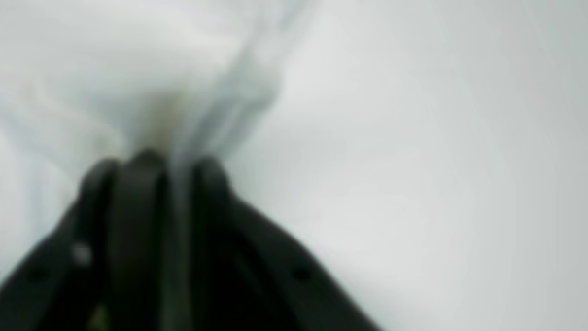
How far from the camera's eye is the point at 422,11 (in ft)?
0.431

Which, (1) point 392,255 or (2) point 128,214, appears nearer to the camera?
(2) point 128,214

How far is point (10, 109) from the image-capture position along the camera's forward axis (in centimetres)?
11.1

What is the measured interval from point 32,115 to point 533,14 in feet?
0.364

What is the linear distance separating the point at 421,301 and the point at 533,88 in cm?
5.2

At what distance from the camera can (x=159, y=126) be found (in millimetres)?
116

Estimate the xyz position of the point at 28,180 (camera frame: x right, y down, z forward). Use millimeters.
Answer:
(-60, 3, 112)

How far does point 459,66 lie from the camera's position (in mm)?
131

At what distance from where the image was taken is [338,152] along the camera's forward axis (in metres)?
0.130

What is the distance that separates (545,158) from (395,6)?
47 mm

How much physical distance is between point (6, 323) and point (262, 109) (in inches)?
2.78

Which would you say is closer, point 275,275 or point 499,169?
point 275,275

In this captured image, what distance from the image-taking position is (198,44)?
0.118m

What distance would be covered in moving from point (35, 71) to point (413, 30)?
3.33 inches

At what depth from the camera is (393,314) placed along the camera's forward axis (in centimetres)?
13.0

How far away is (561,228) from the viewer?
132 millimetres

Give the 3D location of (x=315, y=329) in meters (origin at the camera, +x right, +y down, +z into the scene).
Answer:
(0.003, 0.022, 0.073)

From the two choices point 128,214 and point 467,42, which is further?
point 467,42

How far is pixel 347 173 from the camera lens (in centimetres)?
13.0

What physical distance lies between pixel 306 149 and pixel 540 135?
0.050 meters

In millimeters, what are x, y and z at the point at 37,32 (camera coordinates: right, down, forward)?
(-57, -30, 114)
